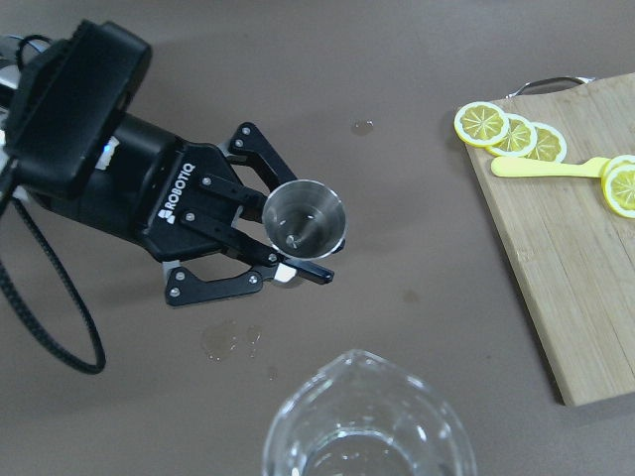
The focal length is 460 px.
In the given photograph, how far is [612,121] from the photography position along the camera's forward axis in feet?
1.681

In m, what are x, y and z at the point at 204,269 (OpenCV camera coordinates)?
(-0.119, 0.034, 0.478)

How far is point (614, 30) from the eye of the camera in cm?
58.0

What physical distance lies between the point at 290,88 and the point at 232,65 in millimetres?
81

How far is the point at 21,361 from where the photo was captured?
1.467 ft

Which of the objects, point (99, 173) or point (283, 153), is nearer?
point (99, 173)

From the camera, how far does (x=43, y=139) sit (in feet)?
0.610

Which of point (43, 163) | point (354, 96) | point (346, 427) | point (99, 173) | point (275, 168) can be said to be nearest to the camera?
point (43, 163)

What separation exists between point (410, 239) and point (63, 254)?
36.7 centimetres

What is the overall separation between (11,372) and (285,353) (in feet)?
0.875

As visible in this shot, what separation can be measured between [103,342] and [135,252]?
96 mm

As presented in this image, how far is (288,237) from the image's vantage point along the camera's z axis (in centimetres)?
29.3

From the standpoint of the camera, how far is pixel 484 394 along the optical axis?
0.429 meters

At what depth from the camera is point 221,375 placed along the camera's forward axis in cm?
44.0

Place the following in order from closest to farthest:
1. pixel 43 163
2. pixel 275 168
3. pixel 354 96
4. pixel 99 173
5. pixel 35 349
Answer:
1. pixel 43 163
2. pixel 99 173
3. pixel 275 168
4. pixel 35 349
5. pixel 354 96

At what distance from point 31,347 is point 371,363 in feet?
1.099

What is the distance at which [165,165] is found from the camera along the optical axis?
27.2 centimetres

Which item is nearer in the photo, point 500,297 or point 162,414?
point 162,414

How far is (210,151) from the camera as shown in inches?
11.30

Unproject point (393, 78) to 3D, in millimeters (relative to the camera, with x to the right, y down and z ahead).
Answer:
(91, -193, 560)

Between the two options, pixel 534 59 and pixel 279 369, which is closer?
pixel 279 369

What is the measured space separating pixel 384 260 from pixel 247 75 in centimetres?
28.6

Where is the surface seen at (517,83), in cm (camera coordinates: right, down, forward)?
(24.0, -18.5, 55.3)
